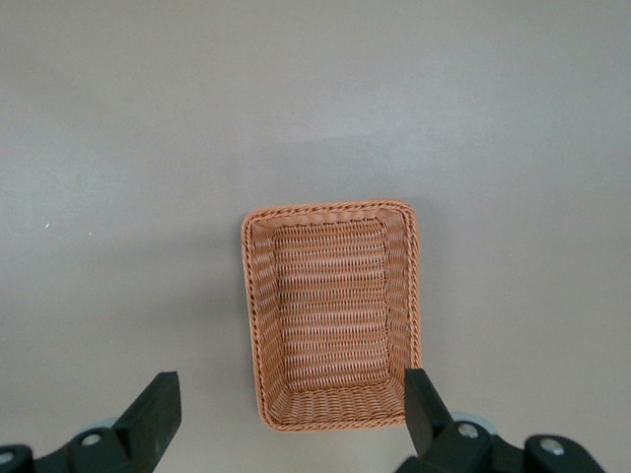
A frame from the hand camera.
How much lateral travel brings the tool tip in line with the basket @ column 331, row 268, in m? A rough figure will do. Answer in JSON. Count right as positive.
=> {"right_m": 0.04}
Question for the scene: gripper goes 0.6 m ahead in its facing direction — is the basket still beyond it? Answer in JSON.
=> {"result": false}
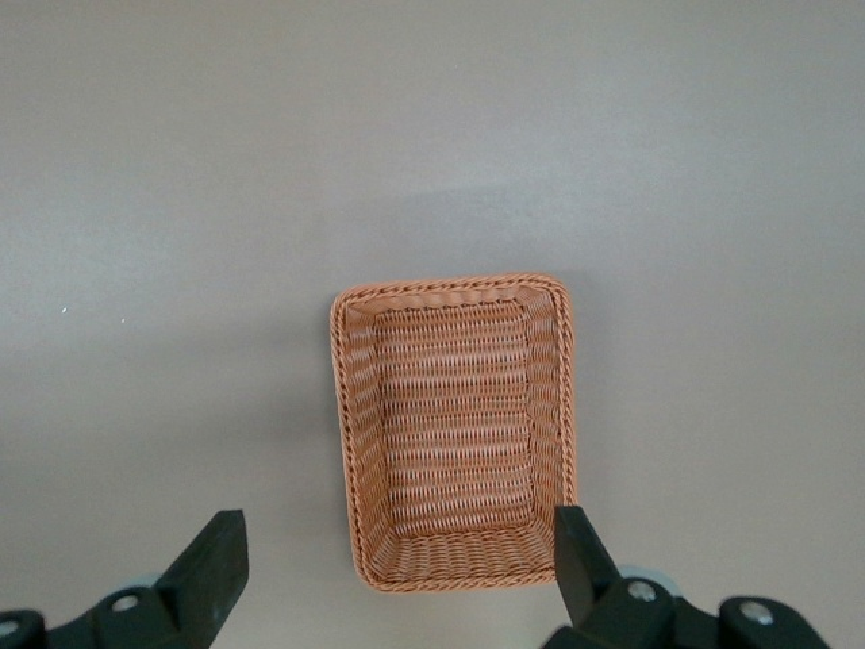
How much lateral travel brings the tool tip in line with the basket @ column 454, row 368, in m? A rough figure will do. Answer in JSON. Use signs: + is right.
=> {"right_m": 0.04}
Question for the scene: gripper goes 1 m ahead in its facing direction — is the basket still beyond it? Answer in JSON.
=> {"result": false}
